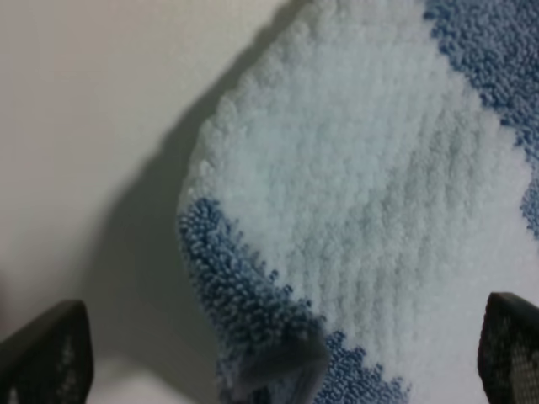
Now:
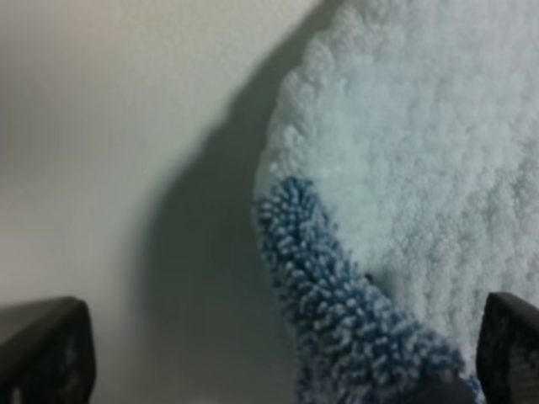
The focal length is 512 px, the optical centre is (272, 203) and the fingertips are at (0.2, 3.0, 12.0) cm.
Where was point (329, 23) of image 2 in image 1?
[236, 84]
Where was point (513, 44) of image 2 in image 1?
[374, 99]
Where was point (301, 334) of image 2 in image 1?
[206, 310]
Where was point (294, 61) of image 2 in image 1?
[211, 111]
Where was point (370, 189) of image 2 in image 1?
[271, 205]
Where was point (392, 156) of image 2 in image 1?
[287, 181]
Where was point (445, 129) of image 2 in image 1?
[326, 161]
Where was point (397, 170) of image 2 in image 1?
[291, 191]
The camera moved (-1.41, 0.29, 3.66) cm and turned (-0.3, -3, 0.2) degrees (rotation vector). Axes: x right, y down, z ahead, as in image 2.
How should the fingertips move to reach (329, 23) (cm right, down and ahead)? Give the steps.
Match in image 1: (236, 84)
Lens distortion: small
With the camera's turn undone = (236, 84) rotated by (0.3, 3, -0.2) degrees = (262, 82)
Shift in x = 262 − 329 = -67 px
Pixels from centre = 262 − 272 = -10 px
Depth = (focal length × move right − pixels from centre × move ahead) / shift = (512 × (-1.41) − (-10) × 3.66) / (-67) = (-721.92 − (-36.6)) / (-67) = -685.32 / (-67) = 10.2 cm
Right of the camera = (x − centre x) × depth / focal length = (329 − 272) × 10.2 / 512 = 1.1 cm
Down from the camera = (y − centre y) × depth / focal length = (23 − 203) × 10.2 / 512 = -3.6 cm
Offset = (right, down, depth) − fingertips = (1.1, -3.6, 10.2) − (0.2, 3.0, 12.0) = (0.9, -6.6, -1.8) cm
Between the fingers? no
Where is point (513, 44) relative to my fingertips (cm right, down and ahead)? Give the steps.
Match in image 1: (374, 99)
Lens distortion: small
With the camera's turn undone = (374, 99) rotated by (0.3, 3, -0.2) degrees = (402, 95)
Shift in x = 402 − 513 = -111 px
Pixels from centre = 402 − 272 = 130 px
Depth = (focal length × move right − pixels from centre × move ahead) / shift = (512 × (-1.41) − 130 × 3.66) / (-111) = (-721.92 − 475.8) / (-111) = -1197.72 / (-111) = 10.8 cm
Right of the camera = (x − centre x) × depth / focal length = (513 − 272) × 10.8 / 512 = 5.1 cm
Down from the camera = (y − centre y) × depth / focal length = (44 − 203) × 10.8 / 512 = -3.4 cm
Offset = (right, down, depth) − fingertips = (5.1, -3.4, 10.8) − (0.2, 3.0, 12.0) = (4.9, -6.4, -1.2) cm
Between the fingers? no
